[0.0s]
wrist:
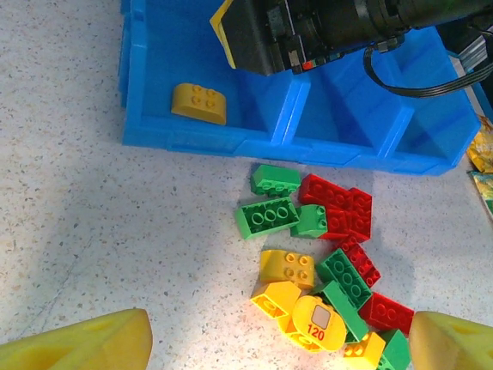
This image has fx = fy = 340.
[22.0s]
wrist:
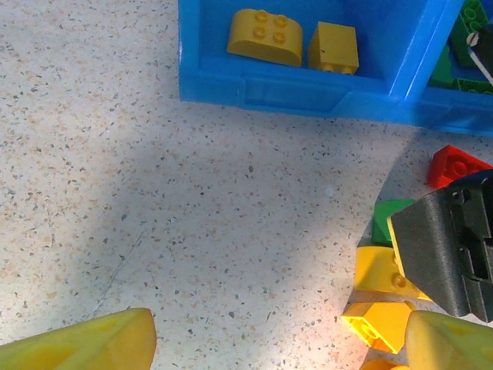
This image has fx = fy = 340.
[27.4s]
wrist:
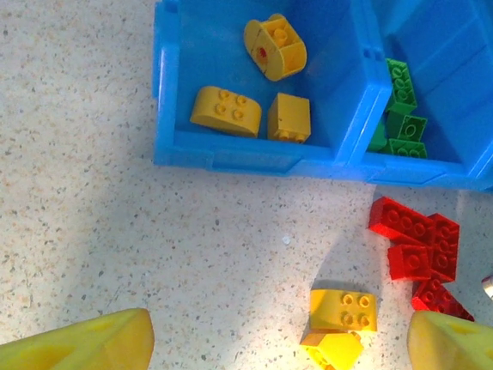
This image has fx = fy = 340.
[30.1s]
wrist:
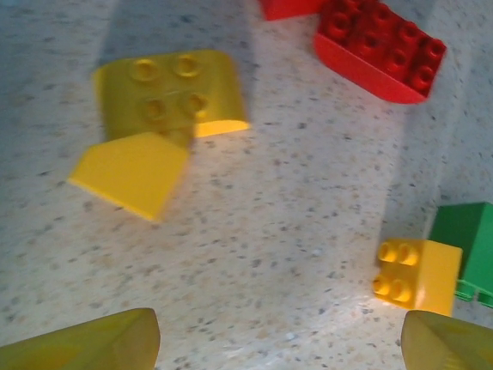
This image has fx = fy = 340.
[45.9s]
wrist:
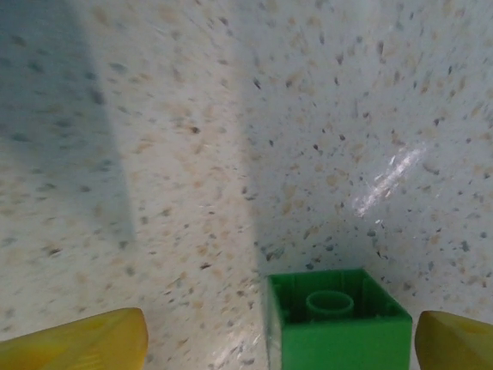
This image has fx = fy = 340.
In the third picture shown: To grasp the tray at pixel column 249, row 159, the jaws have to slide left.
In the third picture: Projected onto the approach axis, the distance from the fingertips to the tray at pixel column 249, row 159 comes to 0.181 meters.
